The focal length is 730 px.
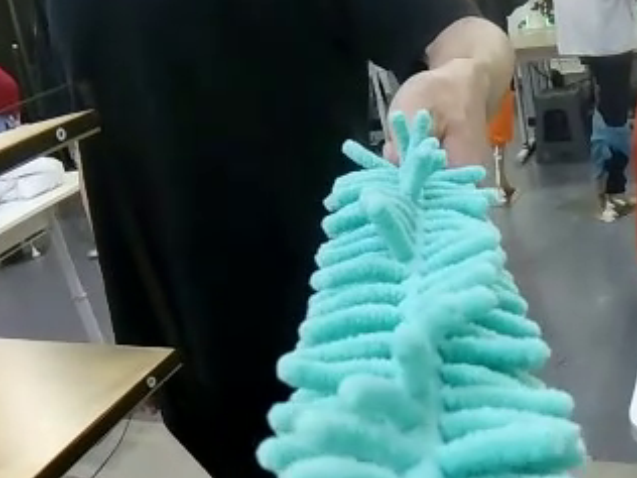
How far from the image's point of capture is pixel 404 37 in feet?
2.032

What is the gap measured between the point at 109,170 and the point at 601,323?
5.932 ft

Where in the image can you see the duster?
[430,408]

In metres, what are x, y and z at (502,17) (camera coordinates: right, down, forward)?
(0.782, -0.978, 3.002)

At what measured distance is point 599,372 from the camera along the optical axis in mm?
1920

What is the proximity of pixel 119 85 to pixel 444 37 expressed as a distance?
32.2cm

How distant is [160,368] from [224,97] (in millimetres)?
279

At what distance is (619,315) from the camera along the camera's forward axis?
216.3 centimetres

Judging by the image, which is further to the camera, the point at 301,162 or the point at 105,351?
the point at 301,162

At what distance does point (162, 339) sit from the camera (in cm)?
80.4

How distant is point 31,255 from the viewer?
444.4cm

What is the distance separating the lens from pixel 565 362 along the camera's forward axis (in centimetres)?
200.8

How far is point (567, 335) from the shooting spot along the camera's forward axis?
2133mm

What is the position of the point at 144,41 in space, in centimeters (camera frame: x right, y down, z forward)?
(-17.0, -19.1, 67.4)

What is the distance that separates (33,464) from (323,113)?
41.2cm

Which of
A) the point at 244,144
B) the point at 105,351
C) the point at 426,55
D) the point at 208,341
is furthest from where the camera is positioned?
the point at 208,341

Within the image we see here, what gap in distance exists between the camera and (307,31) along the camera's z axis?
65.8 cm

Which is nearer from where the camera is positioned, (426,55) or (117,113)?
(426,55)
